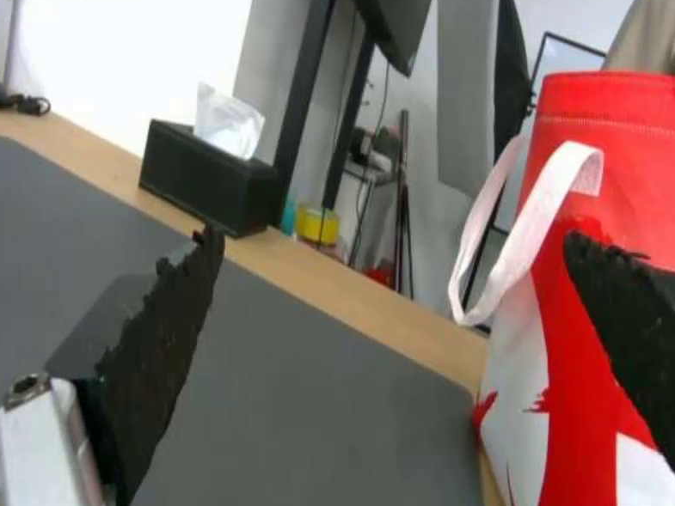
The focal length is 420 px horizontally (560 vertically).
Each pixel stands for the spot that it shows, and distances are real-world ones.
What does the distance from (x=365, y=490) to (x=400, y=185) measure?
232.8 cm

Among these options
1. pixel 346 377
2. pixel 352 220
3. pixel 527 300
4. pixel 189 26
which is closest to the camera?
pixel 527 300

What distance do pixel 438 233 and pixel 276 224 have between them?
7.205ft

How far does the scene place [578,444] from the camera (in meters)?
0.254

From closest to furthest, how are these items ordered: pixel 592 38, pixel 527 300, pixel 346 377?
pixel 527 300, pixel 346 377, pixel 592 38

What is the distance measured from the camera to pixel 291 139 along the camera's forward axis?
3.269 ft

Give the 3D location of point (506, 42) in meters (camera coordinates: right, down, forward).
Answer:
(0.657, -0.617, 1.576)

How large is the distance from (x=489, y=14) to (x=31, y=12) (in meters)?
1.387

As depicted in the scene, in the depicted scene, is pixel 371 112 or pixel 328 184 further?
pixel 371 112

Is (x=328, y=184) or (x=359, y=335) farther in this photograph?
(x=328, y=184)

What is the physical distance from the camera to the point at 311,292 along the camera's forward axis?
2.147 feet

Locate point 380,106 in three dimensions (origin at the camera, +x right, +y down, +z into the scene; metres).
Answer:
(0.300, -0.770, 2.886)

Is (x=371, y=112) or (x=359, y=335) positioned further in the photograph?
(x=371, y=112)

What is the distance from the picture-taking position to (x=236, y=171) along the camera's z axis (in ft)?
2.323

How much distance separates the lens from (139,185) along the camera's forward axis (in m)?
0.759

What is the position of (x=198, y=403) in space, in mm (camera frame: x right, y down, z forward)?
(-119, 96, 367)

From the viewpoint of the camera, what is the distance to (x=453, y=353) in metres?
0.656

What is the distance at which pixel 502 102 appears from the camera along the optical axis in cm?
164.9

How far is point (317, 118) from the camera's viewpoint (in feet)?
4.080

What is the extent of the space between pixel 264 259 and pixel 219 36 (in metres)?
0.400

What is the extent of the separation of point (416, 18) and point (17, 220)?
3.970ft

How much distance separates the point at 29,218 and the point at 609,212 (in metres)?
0.601

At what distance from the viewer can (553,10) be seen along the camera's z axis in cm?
253.1
